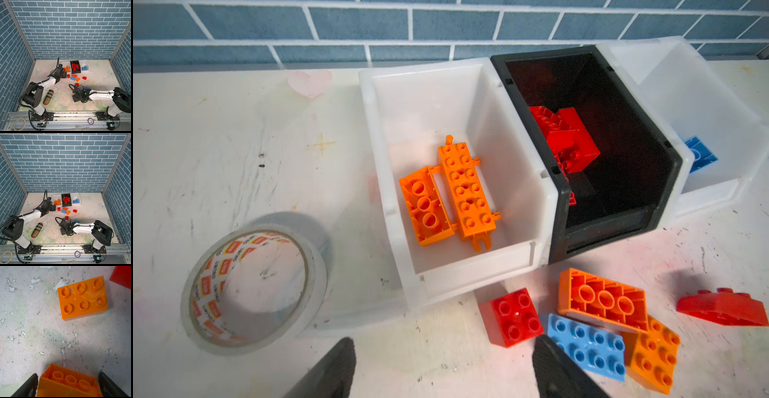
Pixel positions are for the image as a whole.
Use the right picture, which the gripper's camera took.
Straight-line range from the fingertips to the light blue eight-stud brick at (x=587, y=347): 152 millimetres.
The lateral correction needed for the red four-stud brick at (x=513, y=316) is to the right.
